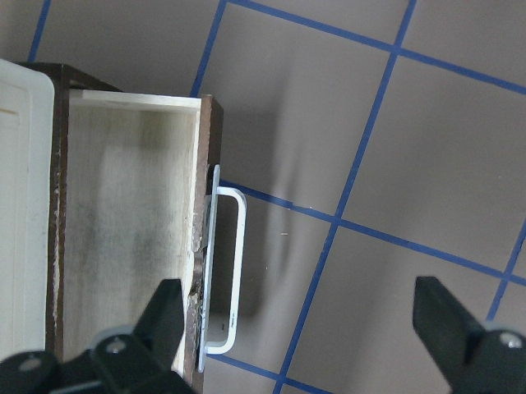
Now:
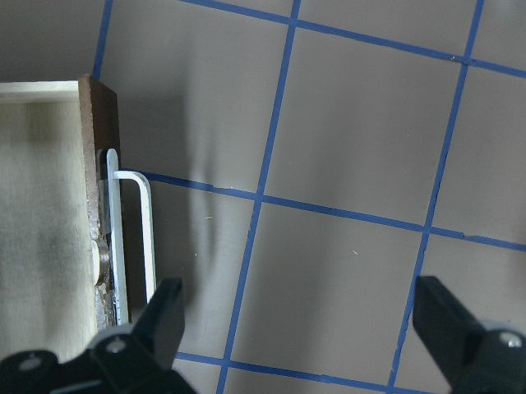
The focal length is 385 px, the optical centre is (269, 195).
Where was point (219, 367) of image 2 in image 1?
[274, 381]
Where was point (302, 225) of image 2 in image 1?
[376, 254]
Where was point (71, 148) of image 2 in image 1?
[176, 158]
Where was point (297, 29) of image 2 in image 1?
[398, 57]
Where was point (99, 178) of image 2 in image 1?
[205, 193]
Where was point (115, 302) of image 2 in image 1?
[202, 312]
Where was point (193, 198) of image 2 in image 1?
[271, 212]
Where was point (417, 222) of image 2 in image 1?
[497, 267]
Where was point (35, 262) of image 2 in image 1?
[129, 259]
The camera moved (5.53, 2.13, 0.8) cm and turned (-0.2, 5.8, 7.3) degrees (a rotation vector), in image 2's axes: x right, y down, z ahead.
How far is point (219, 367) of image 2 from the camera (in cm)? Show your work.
Match in image 1: (274, 381)
Lens distortion: small
Without the rotation = (274, 381) rotated by (0.2, -5.8, -7.3) degrees = (259, 380)
Disparity in x = 259 − 219 = 40 px
Pixels from centre = 259 − 269 = -10 px
Depth = (focal length × move right − pixels from centre × move ahead) ÷ disparity = (385 × 5.53 − (-10) × 0.8) ÷ 40 = (2129.05 − (-8)) ÷ 40 = 2137.05 ÷ 40 = 53.4 cm
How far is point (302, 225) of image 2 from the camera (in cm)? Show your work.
Match in image 1: (376, 254)
Lens distortion: small
Without the rotation = (376, 254) rotated by (0.2, -5.8, -7.3) degrees = (341, 240)
Disparity in x = 341 − 302 = 39 px
Pixels from centre = 341 − 269 = 72 px
Depth = (focal length × move right − pixels from centre × move ahead) ÷ disparity = (385 × 5.53 − 72 × 0.8) ÷ 39 = (2129.05 − 57.6) ÷ 39 = 2071.45 ÷ 39 = 53.1 cm
